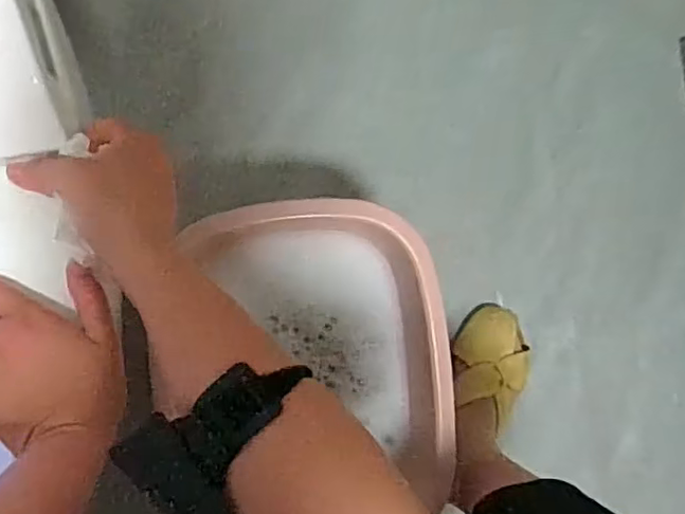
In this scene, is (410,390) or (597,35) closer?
(410,390)

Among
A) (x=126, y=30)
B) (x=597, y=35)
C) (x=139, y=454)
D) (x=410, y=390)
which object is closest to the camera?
(x=139, y=454)

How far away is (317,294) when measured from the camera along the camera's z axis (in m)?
0.698

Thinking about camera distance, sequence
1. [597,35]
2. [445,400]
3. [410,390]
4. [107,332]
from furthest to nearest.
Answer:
[597,35], [410,390], [445,400], [107,332]

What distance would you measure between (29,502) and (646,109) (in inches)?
36.52

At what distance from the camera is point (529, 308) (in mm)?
990

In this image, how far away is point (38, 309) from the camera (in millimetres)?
407

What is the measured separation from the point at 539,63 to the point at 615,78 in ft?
0.348

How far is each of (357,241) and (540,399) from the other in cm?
46.7

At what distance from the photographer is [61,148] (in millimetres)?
413

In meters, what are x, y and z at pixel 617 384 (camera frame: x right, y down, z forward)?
(0.373, 0.177, 0.946)

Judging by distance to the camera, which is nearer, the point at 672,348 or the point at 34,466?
the point at 34,466

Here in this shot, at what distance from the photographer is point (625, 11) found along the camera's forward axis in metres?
0.950

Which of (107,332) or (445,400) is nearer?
(107,332)

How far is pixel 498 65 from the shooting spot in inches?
37.82

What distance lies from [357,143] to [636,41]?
1.315 feet

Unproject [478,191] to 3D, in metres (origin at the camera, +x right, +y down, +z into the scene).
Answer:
(0.194, -0.094, 0.992)

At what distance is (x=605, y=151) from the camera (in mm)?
973

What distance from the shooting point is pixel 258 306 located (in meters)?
0.682

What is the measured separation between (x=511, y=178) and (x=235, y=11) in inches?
17.97

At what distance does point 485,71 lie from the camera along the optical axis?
96.1cm

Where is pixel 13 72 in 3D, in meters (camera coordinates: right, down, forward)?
(-0.205, -0.115, 0.386)

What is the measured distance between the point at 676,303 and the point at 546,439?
267mm
